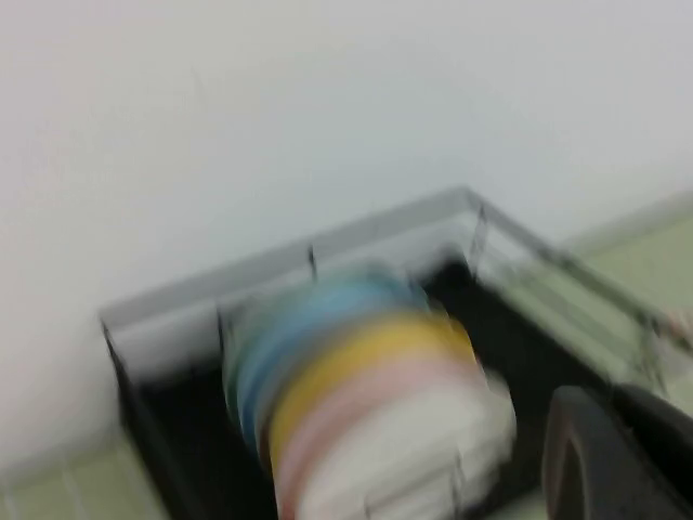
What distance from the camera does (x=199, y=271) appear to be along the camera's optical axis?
57.4cm

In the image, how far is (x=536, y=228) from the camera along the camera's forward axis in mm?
807

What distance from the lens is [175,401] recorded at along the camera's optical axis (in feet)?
2.020

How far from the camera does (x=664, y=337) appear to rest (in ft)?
2.406

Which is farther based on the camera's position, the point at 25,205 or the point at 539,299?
the point at 539,299

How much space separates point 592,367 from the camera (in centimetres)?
65.3

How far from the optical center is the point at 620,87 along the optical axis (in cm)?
72.5

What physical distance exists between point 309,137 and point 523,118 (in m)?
0.252

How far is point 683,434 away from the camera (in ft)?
0.299

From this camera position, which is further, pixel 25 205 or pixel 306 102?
pixel 306 102

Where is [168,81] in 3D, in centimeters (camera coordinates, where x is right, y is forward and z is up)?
(-11.9, 45.2, 12.9)

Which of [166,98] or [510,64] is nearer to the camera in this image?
[166,98]

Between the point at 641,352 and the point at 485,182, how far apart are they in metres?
0.256

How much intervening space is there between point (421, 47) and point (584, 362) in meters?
0.347

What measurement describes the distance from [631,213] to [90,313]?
71.6 cm

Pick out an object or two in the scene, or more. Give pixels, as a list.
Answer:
- plate (401, 455)

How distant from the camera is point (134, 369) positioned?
60.2cm

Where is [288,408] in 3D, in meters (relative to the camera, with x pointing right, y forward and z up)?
(-0.037, 0.457, -0.098)
